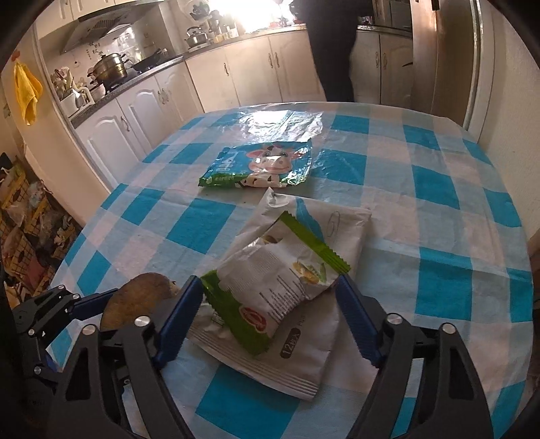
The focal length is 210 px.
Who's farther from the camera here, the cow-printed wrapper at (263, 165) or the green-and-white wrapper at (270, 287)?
The cow-printed wrapper

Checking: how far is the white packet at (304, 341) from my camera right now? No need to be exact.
10 cm

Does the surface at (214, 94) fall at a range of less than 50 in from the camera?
No

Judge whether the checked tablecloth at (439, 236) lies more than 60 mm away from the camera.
Yes

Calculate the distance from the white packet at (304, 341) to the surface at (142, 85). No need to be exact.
180 cm

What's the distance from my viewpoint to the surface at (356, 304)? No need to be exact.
8 cm

